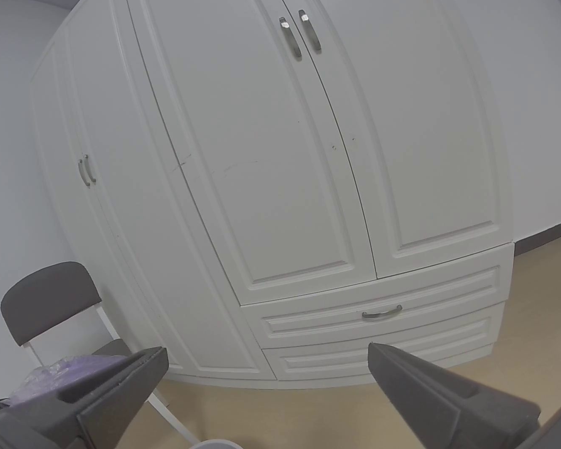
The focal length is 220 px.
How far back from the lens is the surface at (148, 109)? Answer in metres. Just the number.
0.507
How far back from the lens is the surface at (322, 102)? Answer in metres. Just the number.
0.438
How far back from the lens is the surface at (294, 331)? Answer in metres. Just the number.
0.616
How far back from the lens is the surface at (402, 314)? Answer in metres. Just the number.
0.528
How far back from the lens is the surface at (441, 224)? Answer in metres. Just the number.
0.456
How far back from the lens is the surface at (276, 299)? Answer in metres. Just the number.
0.596
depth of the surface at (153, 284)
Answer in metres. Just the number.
0.685
